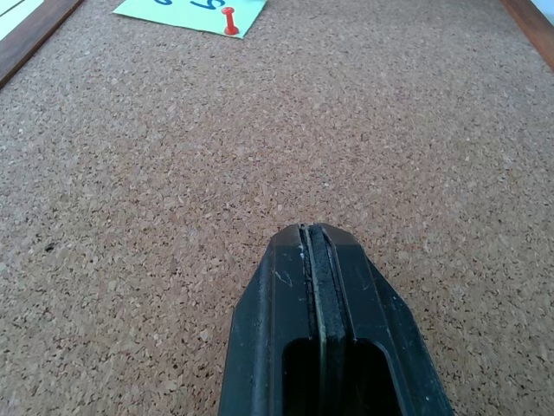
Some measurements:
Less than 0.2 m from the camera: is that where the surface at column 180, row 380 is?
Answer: yes
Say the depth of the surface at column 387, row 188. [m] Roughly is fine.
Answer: Approximately 0.12 m.
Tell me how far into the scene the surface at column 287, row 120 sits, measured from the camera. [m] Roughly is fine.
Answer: Maybe 0.14 m.
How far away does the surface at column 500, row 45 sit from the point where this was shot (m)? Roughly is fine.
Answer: Estimated at 0.19 m.
